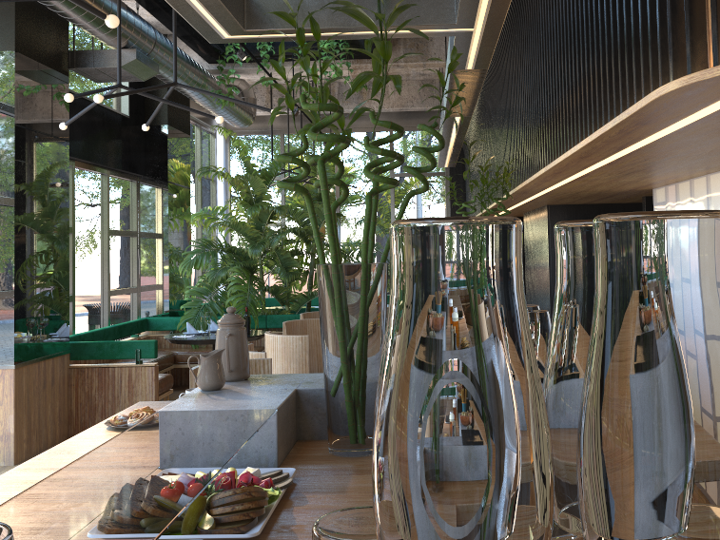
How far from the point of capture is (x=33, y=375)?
23.5 ft

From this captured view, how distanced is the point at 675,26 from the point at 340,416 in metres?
1.44

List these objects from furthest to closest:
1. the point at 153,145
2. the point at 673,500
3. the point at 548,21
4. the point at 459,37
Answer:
the point at 153,145 → the point at 548,21 → the point at 459,37 → the point at 673,500

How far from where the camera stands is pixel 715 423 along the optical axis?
428 mm

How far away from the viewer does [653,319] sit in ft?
1.44

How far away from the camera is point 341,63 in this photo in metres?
10.0

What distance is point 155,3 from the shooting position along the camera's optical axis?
8.09 meters

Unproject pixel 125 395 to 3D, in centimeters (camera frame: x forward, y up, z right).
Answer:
(782, -112, -210)

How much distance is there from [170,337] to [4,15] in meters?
3.63

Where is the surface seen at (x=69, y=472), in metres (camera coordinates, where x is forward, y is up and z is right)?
(1.65, -0.38, -0.54)

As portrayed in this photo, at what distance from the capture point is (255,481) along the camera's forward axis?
1.91 meters

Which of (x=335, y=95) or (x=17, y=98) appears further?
(x=335, y=95)

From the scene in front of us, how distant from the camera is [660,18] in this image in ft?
7.96

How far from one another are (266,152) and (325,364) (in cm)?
1295

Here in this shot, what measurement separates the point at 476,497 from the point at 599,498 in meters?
0.07

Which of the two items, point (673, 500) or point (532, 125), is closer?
point (673, 500)

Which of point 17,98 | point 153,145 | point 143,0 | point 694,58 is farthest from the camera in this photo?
point 153,145

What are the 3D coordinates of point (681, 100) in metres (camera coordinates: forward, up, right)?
(2.42, 0.50, 0.95)

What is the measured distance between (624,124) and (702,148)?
100 cm

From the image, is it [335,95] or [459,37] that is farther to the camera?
[335,95]

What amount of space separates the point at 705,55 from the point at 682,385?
6.74 ft

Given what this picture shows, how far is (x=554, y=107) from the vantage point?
4449 mm

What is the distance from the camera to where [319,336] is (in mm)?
6295
